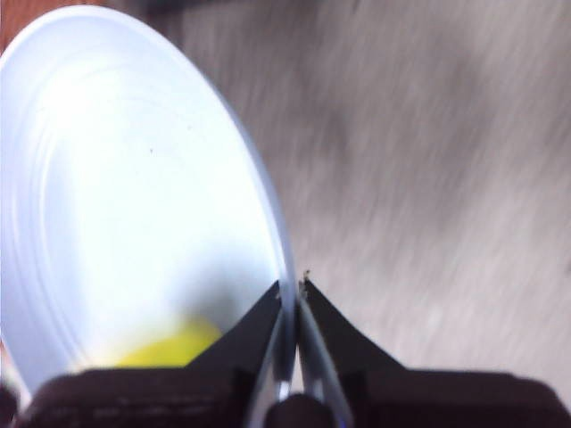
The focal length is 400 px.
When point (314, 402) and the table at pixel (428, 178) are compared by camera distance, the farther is the table at pixel (428, 178).
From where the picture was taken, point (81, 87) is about 171 mm away.
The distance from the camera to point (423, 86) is 204 mm.
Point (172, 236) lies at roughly 173 mm from the camera.
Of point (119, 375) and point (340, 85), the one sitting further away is point (340, 85).
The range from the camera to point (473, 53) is 190 mm.
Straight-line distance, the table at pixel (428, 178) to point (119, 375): 181 mm.
